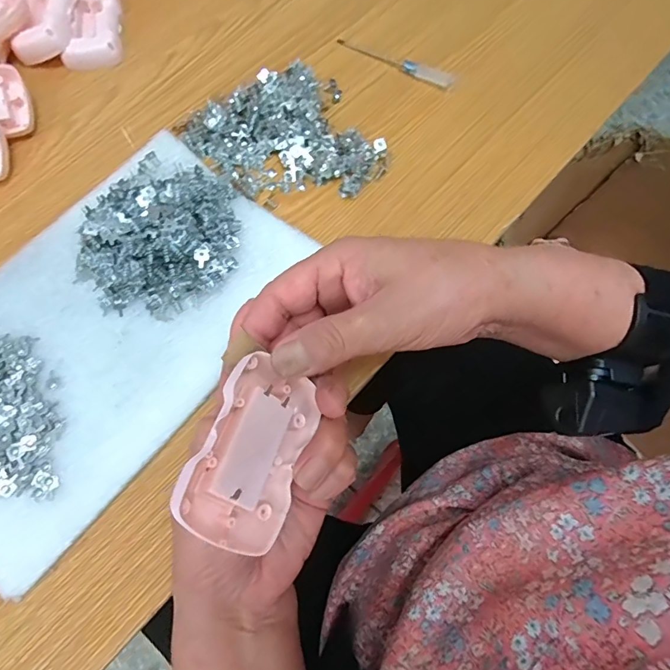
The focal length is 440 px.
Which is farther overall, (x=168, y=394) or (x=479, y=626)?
(x=168, y=394)

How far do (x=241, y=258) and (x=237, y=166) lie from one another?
0.09m

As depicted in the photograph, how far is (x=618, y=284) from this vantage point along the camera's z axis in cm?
23.3

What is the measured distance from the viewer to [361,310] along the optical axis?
0.20m

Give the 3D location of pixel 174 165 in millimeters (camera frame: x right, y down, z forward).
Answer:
(-132, -139, 357)

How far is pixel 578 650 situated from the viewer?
202 millimetres

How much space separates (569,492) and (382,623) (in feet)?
0.53

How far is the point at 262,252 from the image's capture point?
344 mm

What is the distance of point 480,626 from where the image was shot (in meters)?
0.24

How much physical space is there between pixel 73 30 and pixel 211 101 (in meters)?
0.15

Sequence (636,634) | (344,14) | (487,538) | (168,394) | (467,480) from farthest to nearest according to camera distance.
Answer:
(344,14) > (467,480) > (168,394) > (487,538) > (636,634)

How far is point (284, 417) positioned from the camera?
220 mm

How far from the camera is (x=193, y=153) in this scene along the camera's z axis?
1.207 feet

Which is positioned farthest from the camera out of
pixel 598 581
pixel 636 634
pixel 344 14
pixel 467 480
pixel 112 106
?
pixel 344 14

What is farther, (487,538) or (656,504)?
(487,538)

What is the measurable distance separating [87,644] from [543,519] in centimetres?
28.9

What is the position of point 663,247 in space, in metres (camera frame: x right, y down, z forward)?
(0.722, -0.193, 0.967)

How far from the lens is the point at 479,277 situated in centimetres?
20.9

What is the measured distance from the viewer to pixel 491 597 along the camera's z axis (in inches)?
9.84

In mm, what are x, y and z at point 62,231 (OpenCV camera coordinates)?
(-211, -80, 337)

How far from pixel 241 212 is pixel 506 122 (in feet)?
0.81

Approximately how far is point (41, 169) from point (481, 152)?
14.96 inches

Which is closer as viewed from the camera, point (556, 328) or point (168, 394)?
point (556, 328)
